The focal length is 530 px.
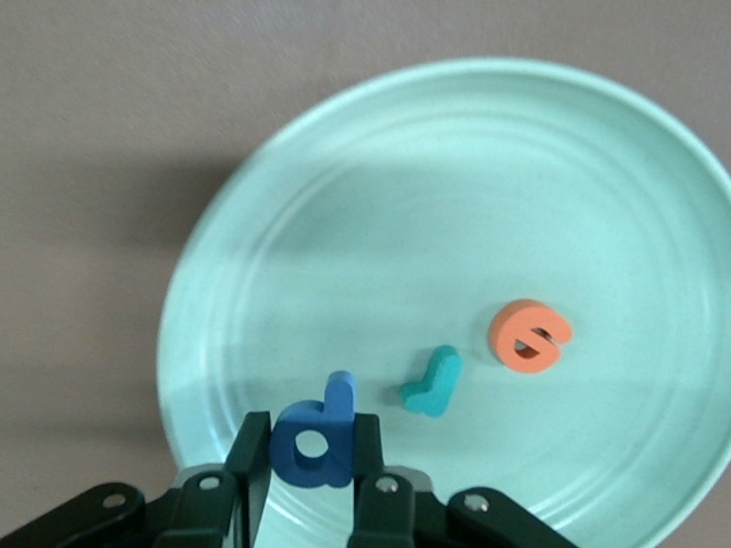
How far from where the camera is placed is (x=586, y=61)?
0.556 ft

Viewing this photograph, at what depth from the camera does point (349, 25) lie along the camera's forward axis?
6.31 inches

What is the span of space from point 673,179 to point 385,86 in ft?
0.315

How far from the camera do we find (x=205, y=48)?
0.521 ft

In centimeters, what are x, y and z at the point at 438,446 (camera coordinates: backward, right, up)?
(-20.2, 2.8, -6.6)

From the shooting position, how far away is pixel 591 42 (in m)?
0.168

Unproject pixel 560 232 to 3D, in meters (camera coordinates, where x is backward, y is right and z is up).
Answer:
(-0.181, 0.067, 0.014)

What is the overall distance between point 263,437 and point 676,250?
147mm

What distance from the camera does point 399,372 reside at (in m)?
0.192

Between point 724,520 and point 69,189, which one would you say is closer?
point 69,189

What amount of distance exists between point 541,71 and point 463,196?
4.6cm

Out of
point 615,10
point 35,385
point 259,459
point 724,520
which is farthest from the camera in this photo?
point 724,520

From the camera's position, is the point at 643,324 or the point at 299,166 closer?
the point at 299,166

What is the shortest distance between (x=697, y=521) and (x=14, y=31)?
0.312m

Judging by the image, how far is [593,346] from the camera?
194 mm

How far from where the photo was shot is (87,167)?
0.545 feet

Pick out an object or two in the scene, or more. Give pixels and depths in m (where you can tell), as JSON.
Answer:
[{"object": "pale green plate", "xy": [361, 201], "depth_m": 0.171}, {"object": "blue d-shaped letter", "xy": [319, 437]}]

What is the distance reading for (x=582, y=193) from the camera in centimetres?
17.6
